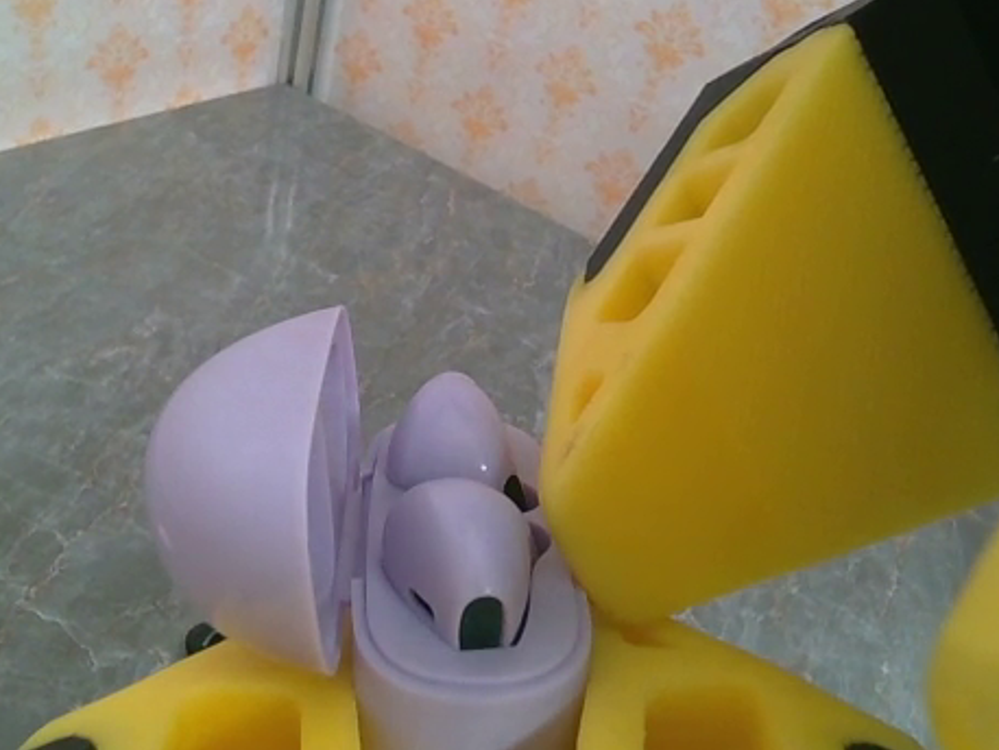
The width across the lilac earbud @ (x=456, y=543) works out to 1.3 centimetres.
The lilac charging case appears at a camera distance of 6.1 centimetres.
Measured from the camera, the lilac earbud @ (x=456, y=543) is 6.9 centimetres away.
